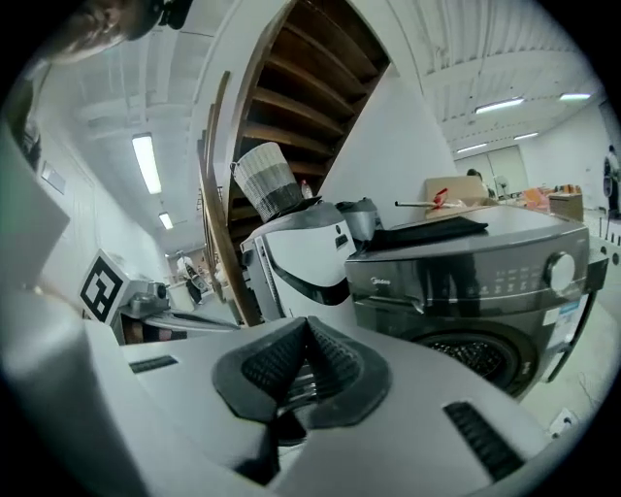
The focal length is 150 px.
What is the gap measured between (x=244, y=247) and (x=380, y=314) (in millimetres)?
898

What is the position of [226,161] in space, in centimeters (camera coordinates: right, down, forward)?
(-72.1, -71.4, 104.3)

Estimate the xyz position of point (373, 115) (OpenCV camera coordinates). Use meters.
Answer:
(0.698, -1.487, 1.266)

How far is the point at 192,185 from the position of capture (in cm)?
227.0

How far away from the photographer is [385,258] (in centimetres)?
31.1

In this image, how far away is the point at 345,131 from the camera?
1475 millimetres

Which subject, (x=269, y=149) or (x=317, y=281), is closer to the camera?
(x=317, y=281)

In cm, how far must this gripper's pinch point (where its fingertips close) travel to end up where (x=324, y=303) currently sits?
62.1

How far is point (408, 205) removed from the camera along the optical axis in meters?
0.871

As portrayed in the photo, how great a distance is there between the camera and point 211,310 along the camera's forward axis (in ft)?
9.137

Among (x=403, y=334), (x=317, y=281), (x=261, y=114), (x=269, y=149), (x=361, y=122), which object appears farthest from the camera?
(x=361, y=122)

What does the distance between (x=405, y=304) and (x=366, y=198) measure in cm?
124.2

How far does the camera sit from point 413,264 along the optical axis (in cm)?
26.2

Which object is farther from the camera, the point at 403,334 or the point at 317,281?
the point at 317,281

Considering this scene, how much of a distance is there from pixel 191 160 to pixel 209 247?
1427mm

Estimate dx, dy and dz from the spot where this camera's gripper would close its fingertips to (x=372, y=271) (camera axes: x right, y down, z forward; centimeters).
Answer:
(15.4, 0.9, 23.2)

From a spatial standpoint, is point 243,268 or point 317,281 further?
point 243,268

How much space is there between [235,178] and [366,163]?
1.397 metres

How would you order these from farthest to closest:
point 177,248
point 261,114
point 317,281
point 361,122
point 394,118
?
point 177,248 > point 361,122 > point 394,118 > point 261,114 > point 317,281

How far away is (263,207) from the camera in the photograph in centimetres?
89.0

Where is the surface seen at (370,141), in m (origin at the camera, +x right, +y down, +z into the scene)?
(0.666, -1.191, 1.400)

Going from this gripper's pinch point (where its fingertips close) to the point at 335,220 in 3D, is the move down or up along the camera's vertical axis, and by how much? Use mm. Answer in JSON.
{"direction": "up", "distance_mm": 193}

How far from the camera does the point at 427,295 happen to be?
25.1 cm

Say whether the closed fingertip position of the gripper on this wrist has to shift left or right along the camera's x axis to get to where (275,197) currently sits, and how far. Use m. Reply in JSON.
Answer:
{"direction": "left", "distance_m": 0.215}

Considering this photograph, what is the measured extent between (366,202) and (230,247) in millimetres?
1445

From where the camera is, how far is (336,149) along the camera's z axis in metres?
1.635

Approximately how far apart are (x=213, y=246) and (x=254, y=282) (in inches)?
63.73
